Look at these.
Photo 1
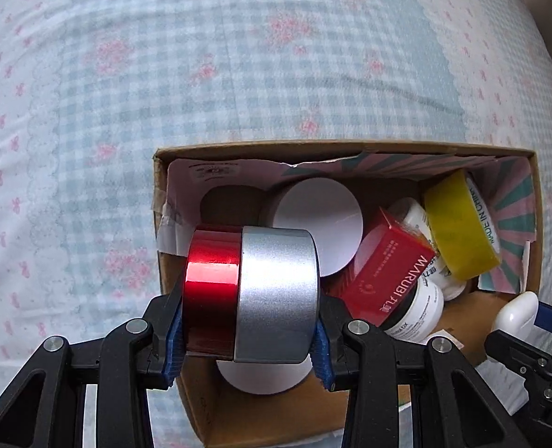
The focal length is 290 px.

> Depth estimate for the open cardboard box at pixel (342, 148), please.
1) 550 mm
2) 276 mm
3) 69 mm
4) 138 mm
4
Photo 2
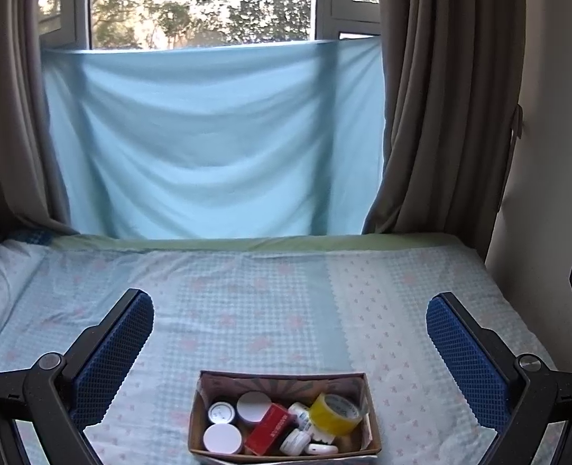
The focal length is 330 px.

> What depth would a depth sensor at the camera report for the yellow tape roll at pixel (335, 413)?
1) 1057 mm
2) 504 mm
2
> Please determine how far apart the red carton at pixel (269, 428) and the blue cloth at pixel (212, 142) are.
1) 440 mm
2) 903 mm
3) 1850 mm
2
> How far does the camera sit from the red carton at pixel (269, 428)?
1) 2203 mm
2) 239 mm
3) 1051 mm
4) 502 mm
4
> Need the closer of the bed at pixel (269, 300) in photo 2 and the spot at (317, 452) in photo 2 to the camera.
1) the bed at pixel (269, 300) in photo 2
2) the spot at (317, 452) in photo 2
2
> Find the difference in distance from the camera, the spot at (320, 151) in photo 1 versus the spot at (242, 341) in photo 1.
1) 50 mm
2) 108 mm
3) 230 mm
1
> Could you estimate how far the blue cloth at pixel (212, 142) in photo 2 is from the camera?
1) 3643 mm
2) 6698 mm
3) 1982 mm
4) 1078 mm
4
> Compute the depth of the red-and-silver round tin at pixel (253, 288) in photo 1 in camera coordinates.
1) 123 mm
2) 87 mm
2
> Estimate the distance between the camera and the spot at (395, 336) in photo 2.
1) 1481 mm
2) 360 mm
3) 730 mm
3
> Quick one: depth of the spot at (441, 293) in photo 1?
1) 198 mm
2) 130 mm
1
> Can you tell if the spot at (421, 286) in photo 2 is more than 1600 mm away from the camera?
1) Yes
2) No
2
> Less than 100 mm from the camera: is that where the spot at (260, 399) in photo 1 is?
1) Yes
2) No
2
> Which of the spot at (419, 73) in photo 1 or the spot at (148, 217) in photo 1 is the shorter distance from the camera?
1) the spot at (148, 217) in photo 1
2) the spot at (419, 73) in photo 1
1
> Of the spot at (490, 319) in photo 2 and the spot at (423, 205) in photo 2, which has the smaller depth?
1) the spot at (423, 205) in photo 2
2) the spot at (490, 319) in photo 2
2
